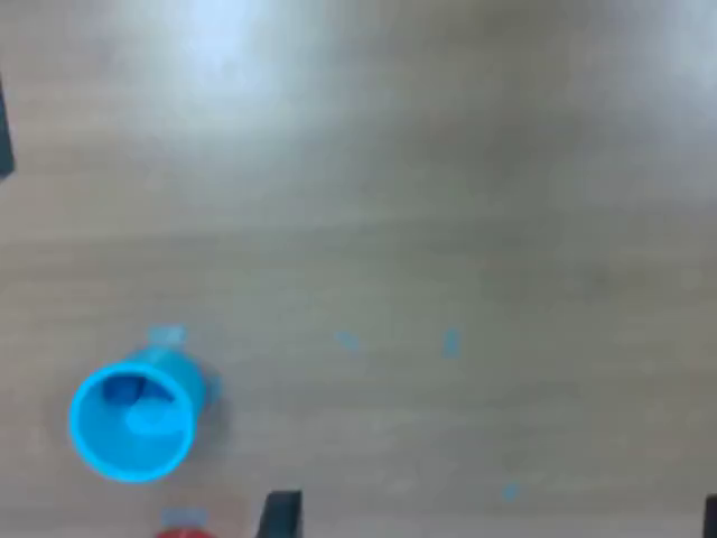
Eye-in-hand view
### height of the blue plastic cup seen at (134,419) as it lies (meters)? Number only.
0.076

